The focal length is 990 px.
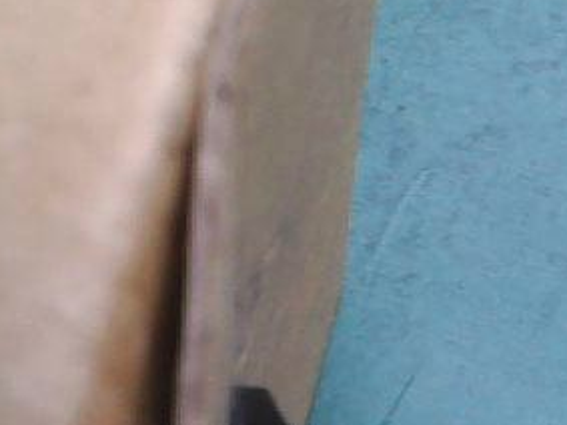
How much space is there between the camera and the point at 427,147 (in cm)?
25.8

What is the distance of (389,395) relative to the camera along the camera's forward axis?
237 mm

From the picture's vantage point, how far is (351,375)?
239mm

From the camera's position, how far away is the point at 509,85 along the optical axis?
26.3 centimetres

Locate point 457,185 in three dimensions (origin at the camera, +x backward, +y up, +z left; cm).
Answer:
(-25.4, 0.7, -4.3)

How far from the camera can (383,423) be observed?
23.5 cm

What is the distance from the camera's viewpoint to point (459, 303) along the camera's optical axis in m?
0.24

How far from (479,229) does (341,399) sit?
0.05m

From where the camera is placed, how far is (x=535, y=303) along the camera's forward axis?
0.24 m

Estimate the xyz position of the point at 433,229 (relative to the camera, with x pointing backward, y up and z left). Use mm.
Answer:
(-251, -4, -37)

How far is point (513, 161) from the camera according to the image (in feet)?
0.84

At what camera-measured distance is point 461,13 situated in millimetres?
270

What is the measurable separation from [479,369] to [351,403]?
3.1 centimetres

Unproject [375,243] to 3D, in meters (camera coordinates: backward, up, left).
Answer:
(-0.249, -0.008, -0.023)
